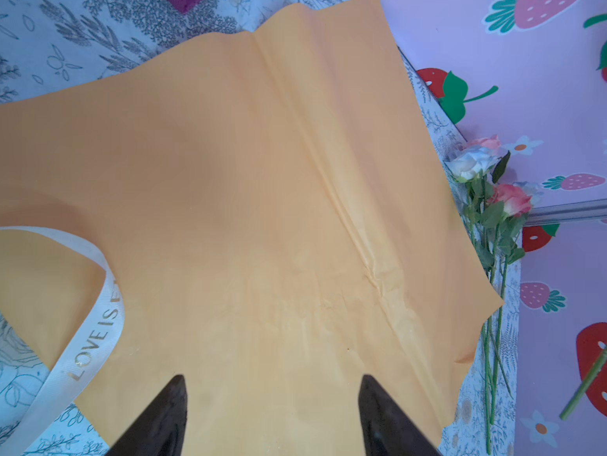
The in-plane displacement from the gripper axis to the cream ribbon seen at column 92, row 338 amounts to 118 millimetres to the left and 44 millimetres down.
